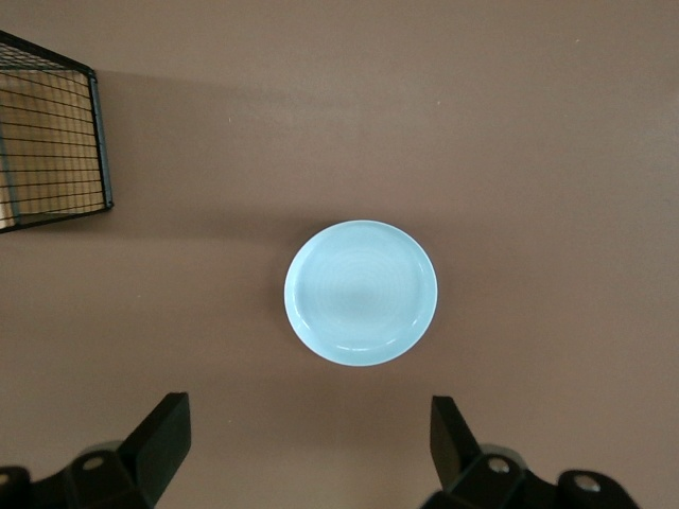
How far is the plate at <361, 294> from where the picture was taken? 20.2 inches
What's the camera's distance to point <281, 86>? 18.0 inches
Estimate the true distance between the plate at <361, 294> and point <281, 86>. 10.2 inches
How far is point <320, 260> from me, looking through this camera? 19.7 inches
37 inches: is point <256, 391> farther than that from the camera? no
Is point <446, 460> nearer to the camera than point <210, 141>, or the other way round? point <446, 460>
Tell me the distance from the viewpoint to point <77, 29>. 17.3 inches
